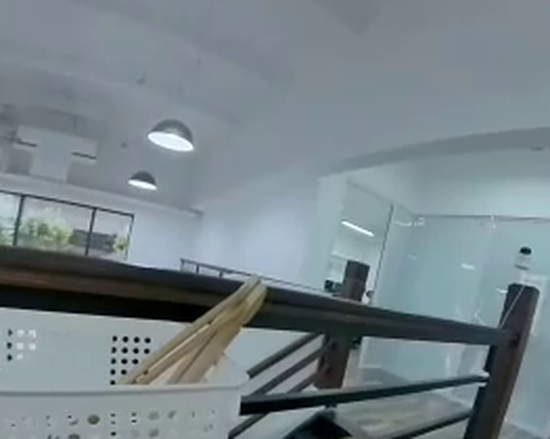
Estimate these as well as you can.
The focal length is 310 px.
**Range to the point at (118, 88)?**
roughly 5.02 m

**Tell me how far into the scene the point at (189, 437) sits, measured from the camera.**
roughly 0.25 m

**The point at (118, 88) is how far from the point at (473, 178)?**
roughly 5.21 m

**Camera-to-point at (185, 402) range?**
roughly 0.25 m

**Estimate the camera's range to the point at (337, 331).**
roughly 0.65 m

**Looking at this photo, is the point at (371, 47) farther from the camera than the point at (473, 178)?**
no

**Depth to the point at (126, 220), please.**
roughly 6.55 m

